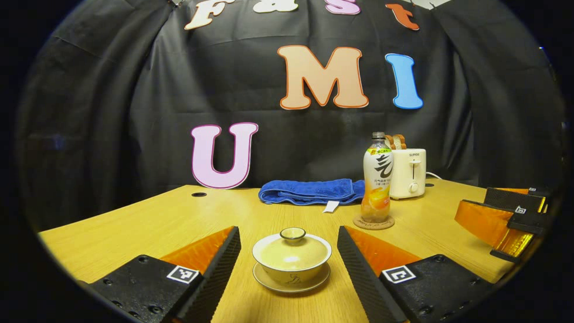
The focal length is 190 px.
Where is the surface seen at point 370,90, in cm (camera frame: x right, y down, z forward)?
(33.0, -31.3, 63.9)

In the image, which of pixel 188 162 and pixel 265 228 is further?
pixel 188 162

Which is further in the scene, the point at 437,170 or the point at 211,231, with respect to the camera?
the point at 437,170

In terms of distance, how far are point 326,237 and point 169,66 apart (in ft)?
3.27

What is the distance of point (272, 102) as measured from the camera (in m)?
0.68

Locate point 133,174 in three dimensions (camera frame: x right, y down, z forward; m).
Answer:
(-0.666, 0.080, 0.612)

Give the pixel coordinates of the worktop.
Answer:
[138, 227]

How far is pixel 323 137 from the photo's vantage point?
2.215ft

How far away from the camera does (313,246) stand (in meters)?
0.18

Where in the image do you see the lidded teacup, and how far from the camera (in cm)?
(292,257), 16.2 cm

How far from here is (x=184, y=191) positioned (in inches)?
24.63

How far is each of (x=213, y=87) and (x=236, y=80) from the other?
0.11 meters

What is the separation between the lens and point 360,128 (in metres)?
0.66

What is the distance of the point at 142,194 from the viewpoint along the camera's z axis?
25.57 inches

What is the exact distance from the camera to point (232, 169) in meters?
0.70

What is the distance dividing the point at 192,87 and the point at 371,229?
876 millimetres

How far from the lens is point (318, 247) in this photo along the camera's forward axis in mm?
176

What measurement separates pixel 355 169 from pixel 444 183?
40.3cm

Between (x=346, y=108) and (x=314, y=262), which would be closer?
(x=314, y=262)
